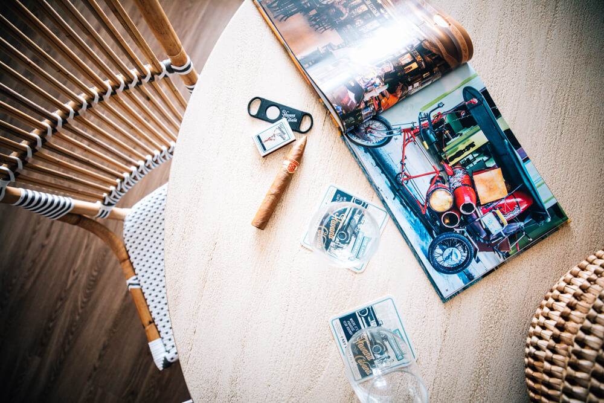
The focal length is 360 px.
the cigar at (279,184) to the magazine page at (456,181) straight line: 23.1 centimetres
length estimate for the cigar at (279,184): 13.5 centimetres
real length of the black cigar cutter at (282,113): 9.2 centimetres
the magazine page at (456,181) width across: 19.0 centimetres
